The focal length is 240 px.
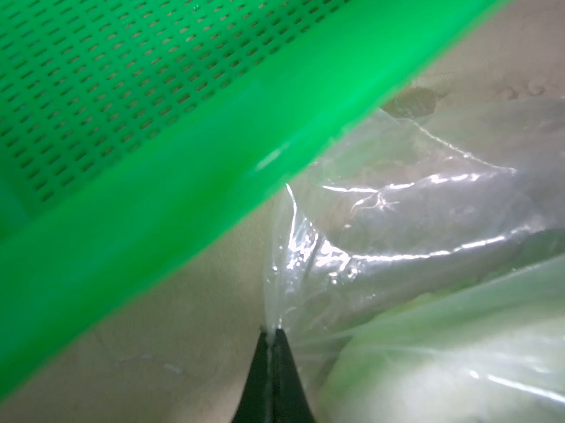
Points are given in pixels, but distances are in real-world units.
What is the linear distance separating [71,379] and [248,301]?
0.275ft

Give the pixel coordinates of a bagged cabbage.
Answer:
(477, 348)

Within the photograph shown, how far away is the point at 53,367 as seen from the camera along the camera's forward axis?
10.4 centimetres

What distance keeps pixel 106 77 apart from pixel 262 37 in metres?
0.09

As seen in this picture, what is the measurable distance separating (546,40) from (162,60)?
0.799 feet

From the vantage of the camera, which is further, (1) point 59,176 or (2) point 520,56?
(2) point 520,56

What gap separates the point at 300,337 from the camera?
120mm

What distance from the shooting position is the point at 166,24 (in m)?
0.13

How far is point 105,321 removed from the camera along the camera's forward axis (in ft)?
0.36

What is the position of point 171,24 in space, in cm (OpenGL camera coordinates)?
(-6.2, 9.8, -12.8)

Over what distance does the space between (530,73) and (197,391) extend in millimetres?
259

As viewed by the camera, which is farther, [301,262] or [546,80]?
[546,80]

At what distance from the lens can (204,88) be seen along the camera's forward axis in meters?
0.13

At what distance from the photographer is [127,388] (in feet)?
0.35

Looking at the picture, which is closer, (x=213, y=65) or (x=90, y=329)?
(x=90, y=329)

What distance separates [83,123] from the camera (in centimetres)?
11.5

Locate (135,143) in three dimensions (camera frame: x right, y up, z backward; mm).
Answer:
(-76, 33, -118)

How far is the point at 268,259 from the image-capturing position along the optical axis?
0.400 feet
